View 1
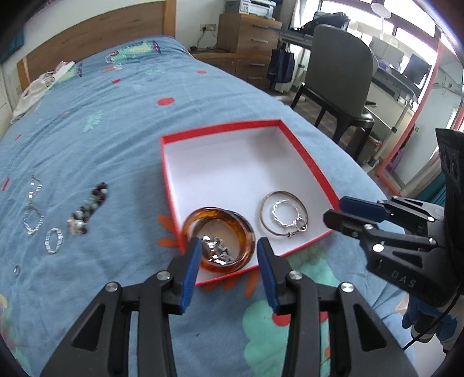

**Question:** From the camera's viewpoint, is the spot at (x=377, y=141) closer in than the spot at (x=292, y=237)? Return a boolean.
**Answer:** False

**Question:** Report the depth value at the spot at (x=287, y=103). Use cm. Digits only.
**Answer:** 153.8

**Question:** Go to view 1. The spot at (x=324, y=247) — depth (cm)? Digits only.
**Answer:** 20.1

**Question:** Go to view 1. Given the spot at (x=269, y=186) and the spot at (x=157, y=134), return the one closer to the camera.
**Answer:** spot at (x=269, y=186)

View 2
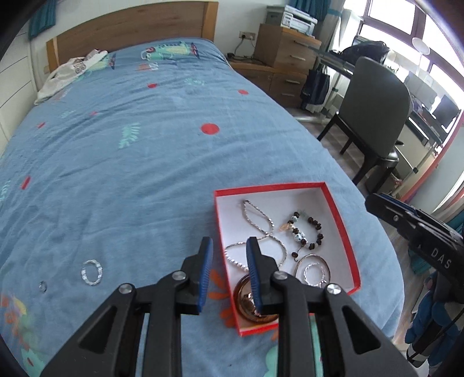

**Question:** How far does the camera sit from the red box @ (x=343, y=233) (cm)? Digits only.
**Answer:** 25.0

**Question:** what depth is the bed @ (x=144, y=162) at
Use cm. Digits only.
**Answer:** 31.9

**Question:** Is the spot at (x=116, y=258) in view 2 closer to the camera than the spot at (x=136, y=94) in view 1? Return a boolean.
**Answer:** True

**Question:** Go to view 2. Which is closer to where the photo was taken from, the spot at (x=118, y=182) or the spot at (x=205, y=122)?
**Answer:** spot at (x=118, y=182)

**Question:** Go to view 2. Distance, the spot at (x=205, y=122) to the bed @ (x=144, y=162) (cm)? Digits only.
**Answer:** 19.2

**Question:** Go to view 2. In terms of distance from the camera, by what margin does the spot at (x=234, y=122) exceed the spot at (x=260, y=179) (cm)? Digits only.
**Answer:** 10.8

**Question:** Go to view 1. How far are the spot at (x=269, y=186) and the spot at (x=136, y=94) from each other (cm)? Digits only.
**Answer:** 47.2

